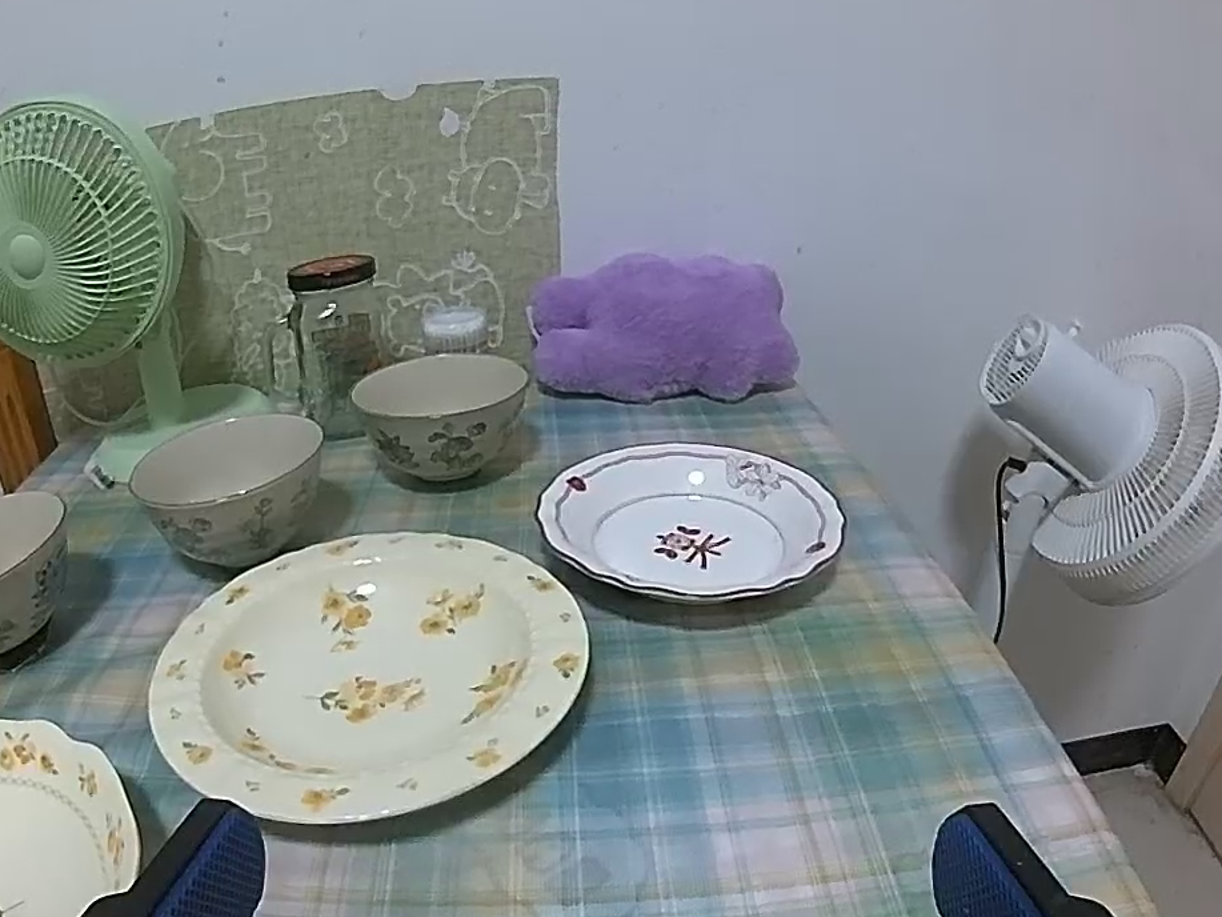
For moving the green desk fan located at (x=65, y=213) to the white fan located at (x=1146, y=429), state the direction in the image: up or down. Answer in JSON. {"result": "down"}
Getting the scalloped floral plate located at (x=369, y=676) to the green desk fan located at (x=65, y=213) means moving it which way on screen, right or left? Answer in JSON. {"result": "left"}
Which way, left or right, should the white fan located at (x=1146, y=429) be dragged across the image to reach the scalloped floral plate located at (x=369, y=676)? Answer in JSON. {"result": "left"}
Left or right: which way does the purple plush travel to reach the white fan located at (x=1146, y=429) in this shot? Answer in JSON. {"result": "right"}
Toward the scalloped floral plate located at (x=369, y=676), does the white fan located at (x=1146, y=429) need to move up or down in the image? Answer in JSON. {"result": "down"}
